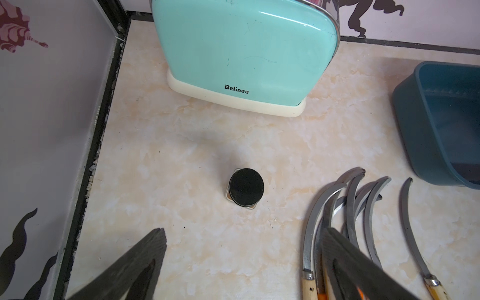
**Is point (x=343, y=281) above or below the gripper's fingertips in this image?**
below

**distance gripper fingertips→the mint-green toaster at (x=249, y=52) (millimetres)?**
201

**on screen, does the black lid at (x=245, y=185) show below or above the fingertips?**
above

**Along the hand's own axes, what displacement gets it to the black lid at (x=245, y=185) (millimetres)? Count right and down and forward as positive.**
(5, 43, 94)

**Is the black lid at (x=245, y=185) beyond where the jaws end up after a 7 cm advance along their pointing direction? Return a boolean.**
true

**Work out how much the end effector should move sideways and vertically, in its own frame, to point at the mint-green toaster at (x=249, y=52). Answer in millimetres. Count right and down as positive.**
(9, -88)

